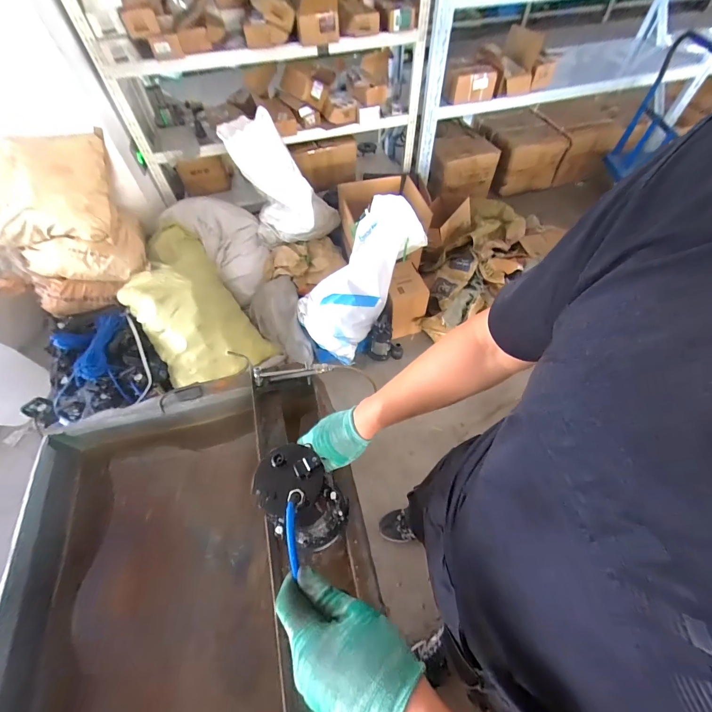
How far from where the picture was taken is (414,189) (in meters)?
1.762

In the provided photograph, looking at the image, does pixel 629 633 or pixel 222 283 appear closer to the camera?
pixel 629 633

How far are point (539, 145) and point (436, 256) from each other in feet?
3.886

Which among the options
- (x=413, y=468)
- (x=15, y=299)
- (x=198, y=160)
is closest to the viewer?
(x=413, y=468)

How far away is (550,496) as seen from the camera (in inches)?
9.51

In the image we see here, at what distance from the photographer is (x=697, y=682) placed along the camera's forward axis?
158 millimetres

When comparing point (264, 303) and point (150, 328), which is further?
point (264, 303)

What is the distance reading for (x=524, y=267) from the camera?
1705 millimetres

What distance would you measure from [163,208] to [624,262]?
6.477 feet

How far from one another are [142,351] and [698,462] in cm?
163.2

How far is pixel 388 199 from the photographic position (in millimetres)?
1266

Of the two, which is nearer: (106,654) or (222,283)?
(106,654)

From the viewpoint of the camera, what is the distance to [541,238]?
1.886 metres

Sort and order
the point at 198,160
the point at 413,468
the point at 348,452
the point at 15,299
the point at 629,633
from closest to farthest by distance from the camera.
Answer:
the point at 629,633
the point at 348,452
the point at 413,468
the point at 15,299
the point at 198,160

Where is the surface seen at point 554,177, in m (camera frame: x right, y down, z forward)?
(1.304, -1.174, 2.186)

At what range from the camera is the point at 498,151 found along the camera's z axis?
206.6 cm

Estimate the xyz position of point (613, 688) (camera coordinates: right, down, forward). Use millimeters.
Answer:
(159, 206, 206)

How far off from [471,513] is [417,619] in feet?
3.459

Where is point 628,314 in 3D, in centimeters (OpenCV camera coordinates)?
(17.0, -2.6, 20.8)

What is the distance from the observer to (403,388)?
0.493 metres

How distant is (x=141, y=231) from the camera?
1549 mm

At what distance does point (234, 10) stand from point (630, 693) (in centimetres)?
217.9

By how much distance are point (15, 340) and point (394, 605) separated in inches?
81.32
